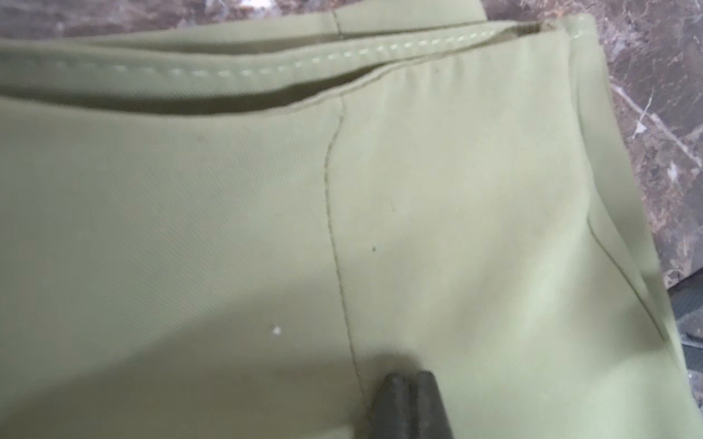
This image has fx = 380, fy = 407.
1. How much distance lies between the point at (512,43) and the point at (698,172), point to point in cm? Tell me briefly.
Roughly 12.3 centimetres in a straight line.
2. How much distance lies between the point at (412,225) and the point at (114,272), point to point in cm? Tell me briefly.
Roughly 6.6 centimetres in a straight line.
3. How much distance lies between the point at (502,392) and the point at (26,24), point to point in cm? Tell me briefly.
Roughly 14.3 centimetres in a straight line.
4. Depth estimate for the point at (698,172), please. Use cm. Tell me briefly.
Roughly 15.9 centimetres.
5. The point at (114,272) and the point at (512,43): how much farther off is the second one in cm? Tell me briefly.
Roughly 3.7 centimetres farther from the camera.
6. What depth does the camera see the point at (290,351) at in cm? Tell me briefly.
About 9.4 centimetres from the camera.
